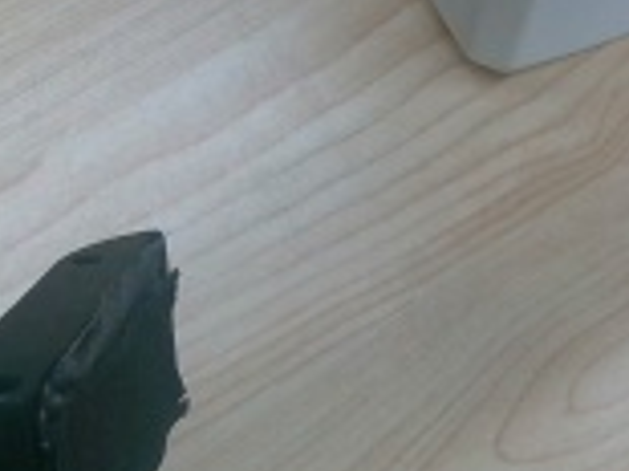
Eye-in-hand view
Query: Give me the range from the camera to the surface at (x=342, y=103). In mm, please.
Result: 240
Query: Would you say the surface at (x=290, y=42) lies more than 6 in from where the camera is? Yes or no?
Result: yes
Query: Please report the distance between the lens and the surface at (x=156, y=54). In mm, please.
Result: 248
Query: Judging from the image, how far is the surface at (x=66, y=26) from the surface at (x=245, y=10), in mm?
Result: 49
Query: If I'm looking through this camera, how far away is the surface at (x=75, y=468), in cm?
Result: 7.9
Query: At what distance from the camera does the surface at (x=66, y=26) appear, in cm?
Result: 25.2
